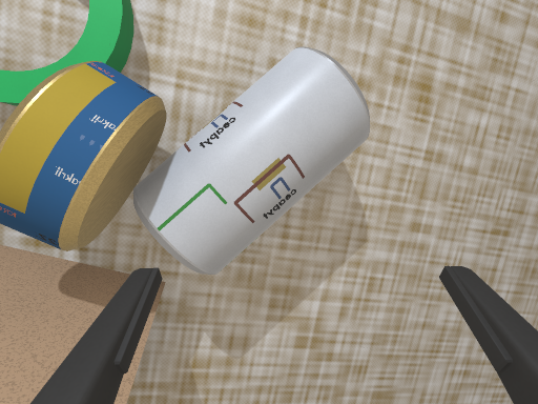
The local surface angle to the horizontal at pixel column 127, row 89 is 61 degrees.
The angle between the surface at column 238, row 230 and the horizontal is 29 degrees.
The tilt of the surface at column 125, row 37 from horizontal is 90 degrees.
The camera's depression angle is 75 degrees.
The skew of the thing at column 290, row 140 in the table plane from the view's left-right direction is 40 degrees.
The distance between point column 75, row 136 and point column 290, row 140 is 3.4 in.
